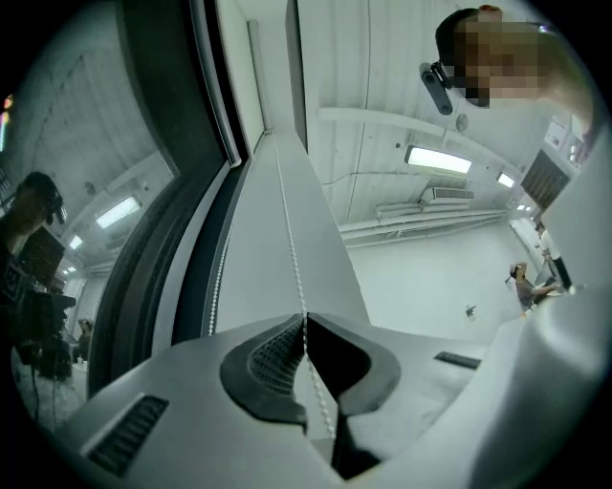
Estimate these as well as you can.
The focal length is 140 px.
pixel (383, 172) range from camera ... 163.9 cm
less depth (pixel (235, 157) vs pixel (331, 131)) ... pixel (235, 157)
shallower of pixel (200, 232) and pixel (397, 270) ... pixel (200, 232)
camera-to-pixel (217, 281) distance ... 22.1 cm
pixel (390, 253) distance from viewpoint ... 222.0 cm
